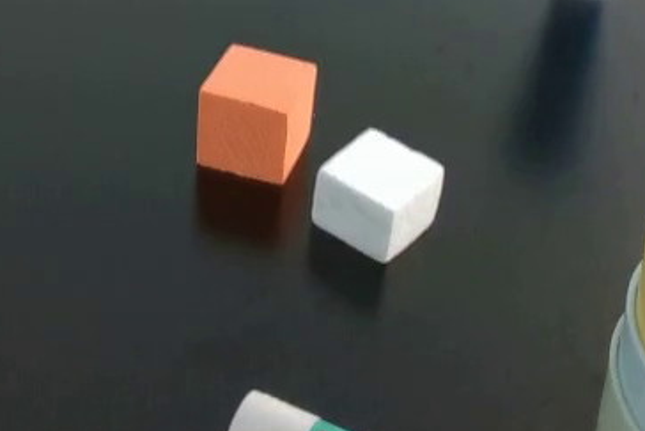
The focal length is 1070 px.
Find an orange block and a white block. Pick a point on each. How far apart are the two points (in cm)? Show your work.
Orange block: pixel (256, 100), depth ≈ 40.4 cm
White block: pixel (378, 188), depth ≈ 38.1 cm
Gap across the image ≈ 5.5 cm
Depth gap = 40.4 - 38.1 = 2.3 cm
Total distance = sqrt(gap across the image^2 + depth gap^2) = sqrt(5.5^2 + 2.3^2) = 6.0 cm
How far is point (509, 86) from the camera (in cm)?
50.4
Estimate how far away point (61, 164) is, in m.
0.418
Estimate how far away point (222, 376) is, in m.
0.336
